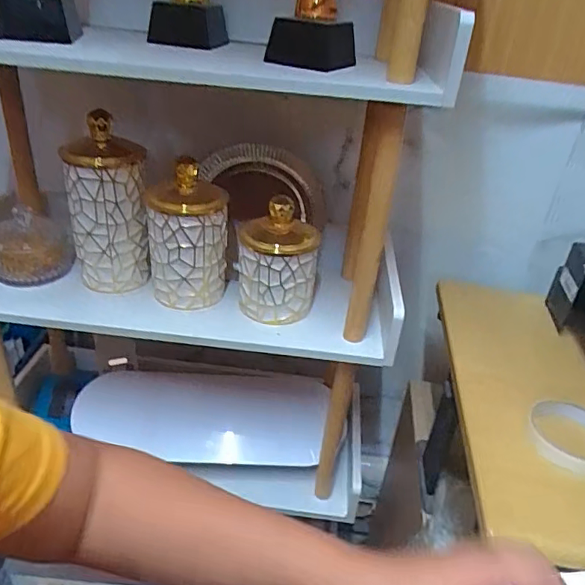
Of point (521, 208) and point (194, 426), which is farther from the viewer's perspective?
point (194, 426)

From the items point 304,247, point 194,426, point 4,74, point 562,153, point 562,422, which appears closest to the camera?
point 562,422

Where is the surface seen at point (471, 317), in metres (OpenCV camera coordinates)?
(0.243, 0.034, 0.712)

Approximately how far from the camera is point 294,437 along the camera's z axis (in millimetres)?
998

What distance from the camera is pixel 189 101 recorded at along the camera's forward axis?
0.864 meters

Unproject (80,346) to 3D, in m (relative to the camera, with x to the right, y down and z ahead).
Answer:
(-0.411, 0.105, 1.019)

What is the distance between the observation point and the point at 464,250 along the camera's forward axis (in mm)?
978

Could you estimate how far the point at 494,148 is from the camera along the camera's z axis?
2.797ft

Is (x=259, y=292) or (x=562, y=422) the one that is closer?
(x=562, y=422)

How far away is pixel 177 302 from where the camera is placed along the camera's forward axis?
0.718 m

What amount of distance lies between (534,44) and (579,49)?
3.24 inches

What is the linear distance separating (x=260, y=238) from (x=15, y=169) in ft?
1.501

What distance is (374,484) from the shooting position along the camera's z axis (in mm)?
1052

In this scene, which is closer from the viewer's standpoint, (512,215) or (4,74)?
(4,74)

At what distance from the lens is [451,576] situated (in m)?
0.314

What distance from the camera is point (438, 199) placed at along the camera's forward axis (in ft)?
3.075

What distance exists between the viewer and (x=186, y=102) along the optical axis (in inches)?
34.27

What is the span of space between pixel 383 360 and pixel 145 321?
309mm

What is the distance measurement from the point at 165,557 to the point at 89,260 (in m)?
0.473

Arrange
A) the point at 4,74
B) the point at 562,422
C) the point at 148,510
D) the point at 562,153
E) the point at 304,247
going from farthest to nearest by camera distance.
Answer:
the point at 562,153 → the point at 4,74 → the point at 304,247 → the point at 562,422 → the point at 148,510

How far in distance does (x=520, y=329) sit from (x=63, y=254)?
0.640 meters

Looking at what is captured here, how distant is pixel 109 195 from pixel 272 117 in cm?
27.8

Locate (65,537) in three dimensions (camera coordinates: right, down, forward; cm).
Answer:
(-15.2, 16.3, 35.1)
